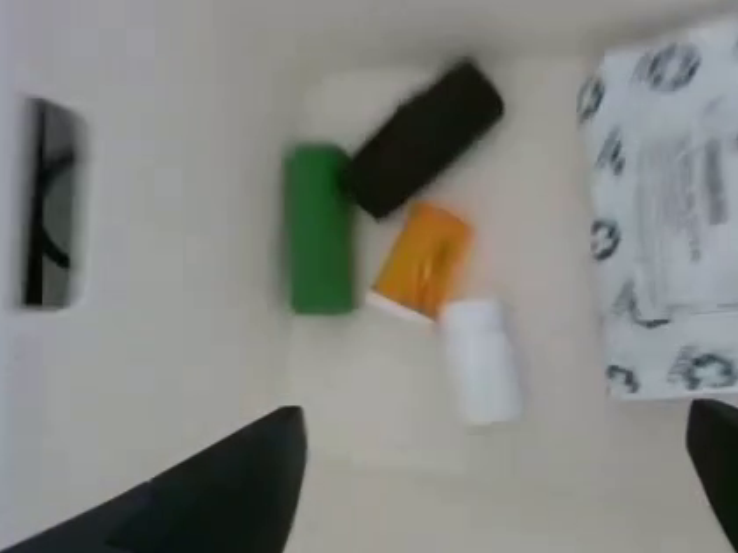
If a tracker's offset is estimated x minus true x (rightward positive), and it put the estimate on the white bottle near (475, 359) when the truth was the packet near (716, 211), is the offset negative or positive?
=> negative
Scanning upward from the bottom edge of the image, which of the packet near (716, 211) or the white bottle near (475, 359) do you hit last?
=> the packet
